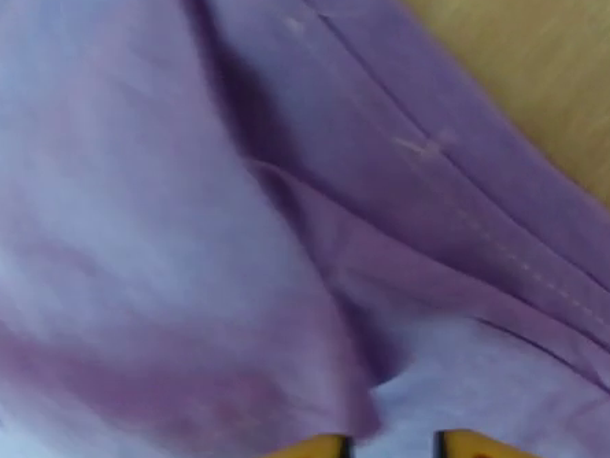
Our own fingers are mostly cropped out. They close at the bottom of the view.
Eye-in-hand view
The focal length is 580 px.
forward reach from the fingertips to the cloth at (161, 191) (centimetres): 4.9
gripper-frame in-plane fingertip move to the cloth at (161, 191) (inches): 2.1 to the left; 1.0 up
